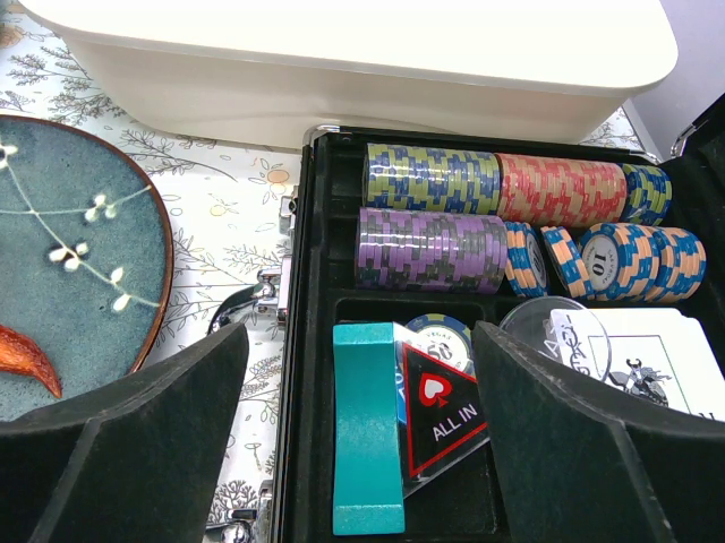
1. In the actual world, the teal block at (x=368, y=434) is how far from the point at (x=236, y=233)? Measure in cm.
13.1 centimeters.
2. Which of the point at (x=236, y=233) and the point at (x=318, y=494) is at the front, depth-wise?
The point at (x=318, y=494).
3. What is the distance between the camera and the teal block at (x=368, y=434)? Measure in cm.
17.3 centimeters.
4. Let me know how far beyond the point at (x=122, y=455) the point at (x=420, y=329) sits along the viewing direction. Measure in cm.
13.1 centimeters.
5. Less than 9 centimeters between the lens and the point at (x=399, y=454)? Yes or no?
No.
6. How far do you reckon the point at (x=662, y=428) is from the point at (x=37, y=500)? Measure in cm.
8.6 centimeters.
